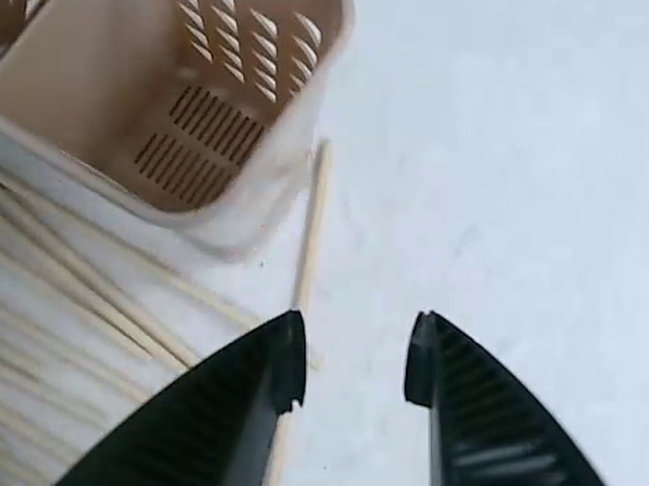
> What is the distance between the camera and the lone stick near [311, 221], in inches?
11.7
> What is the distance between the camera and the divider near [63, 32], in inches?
8.5
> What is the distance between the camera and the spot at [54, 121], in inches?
9.6
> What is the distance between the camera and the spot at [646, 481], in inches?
11.8
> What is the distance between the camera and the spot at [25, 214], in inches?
11.4
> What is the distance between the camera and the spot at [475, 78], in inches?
12.2
